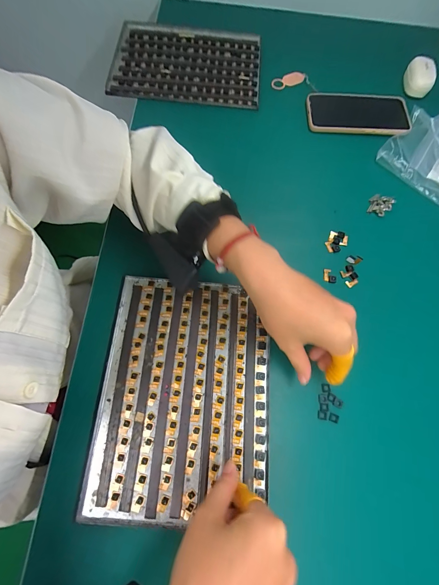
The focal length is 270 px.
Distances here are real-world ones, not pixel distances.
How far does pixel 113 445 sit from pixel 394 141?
57.8 centimetres

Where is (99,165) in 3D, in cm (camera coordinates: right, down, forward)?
(-10.9, -11.6, 24.4)

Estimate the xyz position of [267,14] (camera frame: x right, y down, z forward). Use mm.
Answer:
(96, -560, 538)

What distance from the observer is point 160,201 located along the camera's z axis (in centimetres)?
26.4

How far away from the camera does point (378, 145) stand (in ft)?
1.40

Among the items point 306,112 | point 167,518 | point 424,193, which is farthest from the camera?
point 306,112

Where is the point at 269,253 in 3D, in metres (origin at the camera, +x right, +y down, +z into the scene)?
(0.046, -0.036, 0.249)

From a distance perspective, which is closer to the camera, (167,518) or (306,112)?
(167,518)

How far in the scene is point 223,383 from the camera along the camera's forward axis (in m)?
0.30

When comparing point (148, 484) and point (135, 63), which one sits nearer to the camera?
point (148, 484)

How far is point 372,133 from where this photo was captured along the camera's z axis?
42.9 centimetres

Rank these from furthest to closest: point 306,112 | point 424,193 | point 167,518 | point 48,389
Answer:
point 306,112 → point 424,193 → point 167,518 → point 48,389

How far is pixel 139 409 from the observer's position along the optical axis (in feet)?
0.94

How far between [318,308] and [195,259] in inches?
5.07

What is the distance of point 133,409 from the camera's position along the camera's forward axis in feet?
0.94

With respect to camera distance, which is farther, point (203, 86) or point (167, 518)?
point (203, 86)

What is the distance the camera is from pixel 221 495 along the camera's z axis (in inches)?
8.36

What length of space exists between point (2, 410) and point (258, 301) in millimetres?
208

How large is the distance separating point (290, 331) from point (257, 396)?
0.10 m

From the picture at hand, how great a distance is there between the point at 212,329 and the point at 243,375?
6.2 cm

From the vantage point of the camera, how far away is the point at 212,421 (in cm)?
28.8

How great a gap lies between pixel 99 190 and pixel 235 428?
27.7 cm

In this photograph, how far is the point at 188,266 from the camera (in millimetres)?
269
